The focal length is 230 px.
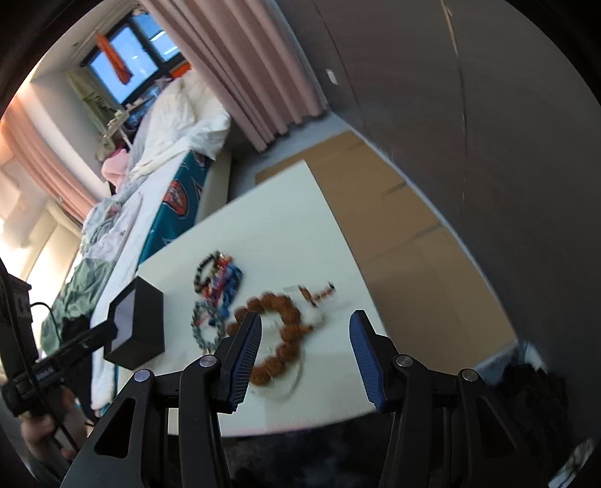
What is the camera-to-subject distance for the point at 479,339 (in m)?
0.453

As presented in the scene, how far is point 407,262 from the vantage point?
26.36 inches

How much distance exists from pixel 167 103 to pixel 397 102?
1.593 meters

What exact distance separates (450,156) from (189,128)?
1.443 m

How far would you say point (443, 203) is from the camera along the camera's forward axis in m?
0.654

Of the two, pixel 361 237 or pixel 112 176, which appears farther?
pixel 112 176

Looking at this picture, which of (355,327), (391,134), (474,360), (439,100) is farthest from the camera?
(391,134)

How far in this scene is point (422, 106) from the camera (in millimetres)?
468

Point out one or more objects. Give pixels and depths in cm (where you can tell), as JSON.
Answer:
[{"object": "box", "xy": [139, 330], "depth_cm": 24.6}, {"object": "brown bead bracelet", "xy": [286, 312]}]

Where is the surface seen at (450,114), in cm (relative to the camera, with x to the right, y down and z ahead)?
(34.0, -33.4, 37.8)

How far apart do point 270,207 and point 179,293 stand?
196 mm

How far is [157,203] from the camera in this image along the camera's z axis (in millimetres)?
661

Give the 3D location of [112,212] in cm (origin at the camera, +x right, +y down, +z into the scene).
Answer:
(-106.0, -25.5, 93.5)

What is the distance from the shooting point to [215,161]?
3.910ft

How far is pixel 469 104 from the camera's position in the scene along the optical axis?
0.295 meters

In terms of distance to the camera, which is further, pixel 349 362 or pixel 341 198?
pixel 341 198

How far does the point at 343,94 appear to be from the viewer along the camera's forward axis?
105.9cm

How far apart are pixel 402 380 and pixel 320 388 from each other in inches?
4.63
